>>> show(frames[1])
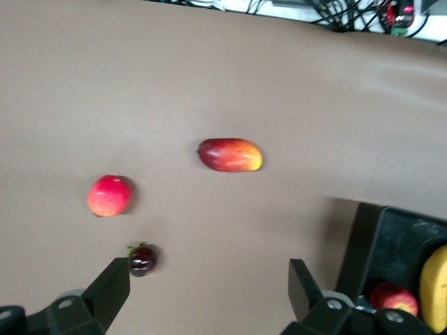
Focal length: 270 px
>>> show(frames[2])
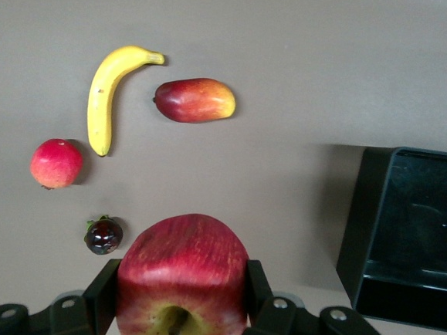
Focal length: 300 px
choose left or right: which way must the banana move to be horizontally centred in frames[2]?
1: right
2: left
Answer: 1
